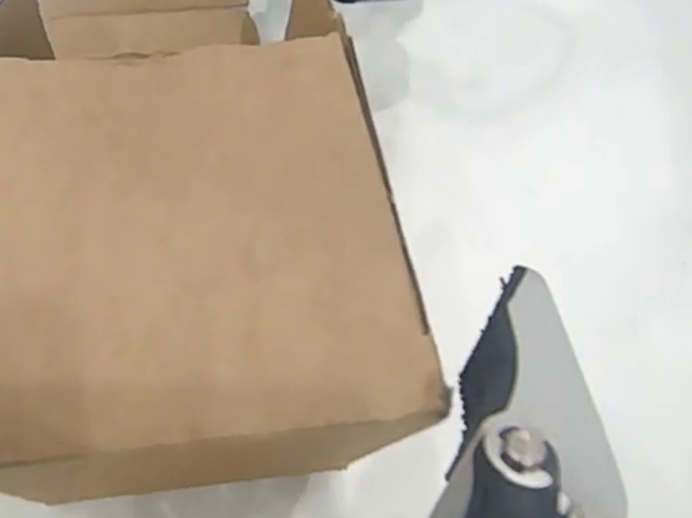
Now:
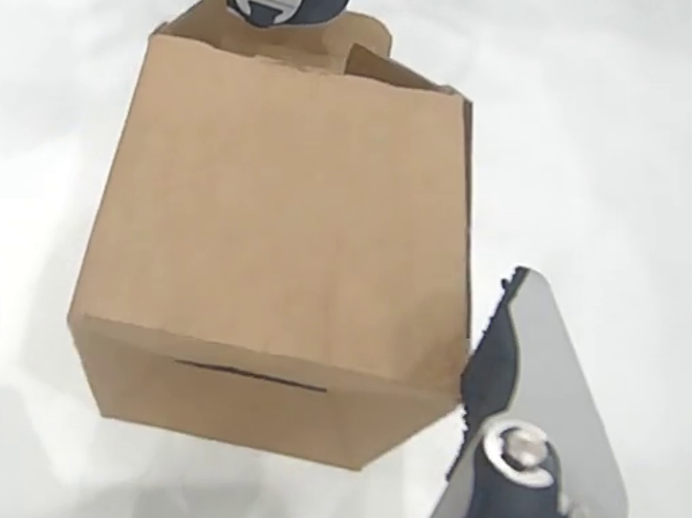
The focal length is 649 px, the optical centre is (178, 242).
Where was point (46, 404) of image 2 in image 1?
out of view
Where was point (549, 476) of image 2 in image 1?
on the gripper
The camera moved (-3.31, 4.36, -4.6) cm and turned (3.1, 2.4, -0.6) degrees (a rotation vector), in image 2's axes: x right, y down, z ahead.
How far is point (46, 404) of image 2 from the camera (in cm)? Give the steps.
Match in image 1: out of view, so can't triangulate
Depth by eye ~ 19.9 cm
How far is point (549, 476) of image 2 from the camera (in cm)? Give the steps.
Match in image 1: it moves with the camera, so can't triangulate
Depth by eye ~ 8.1 cm
